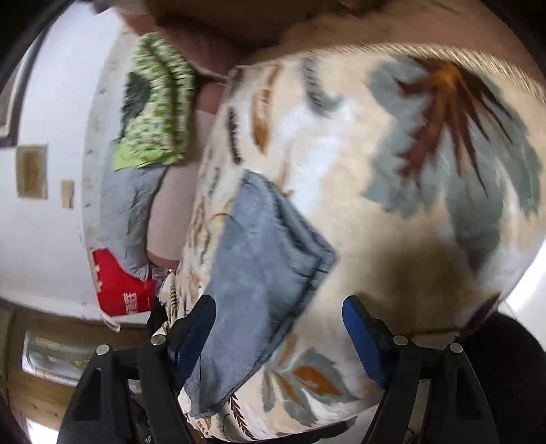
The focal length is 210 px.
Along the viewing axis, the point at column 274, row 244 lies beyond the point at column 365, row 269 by 2.7in.
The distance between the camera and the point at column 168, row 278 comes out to 34.6in.
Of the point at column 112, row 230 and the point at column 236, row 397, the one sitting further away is the point at column 112, row 230.
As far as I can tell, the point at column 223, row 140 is 17.2in from the camera.
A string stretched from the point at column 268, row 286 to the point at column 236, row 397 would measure 8.9in.
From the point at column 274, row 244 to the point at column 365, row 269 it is 3.5in.
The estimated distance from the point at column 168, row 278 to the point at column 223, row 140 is 28.0in.
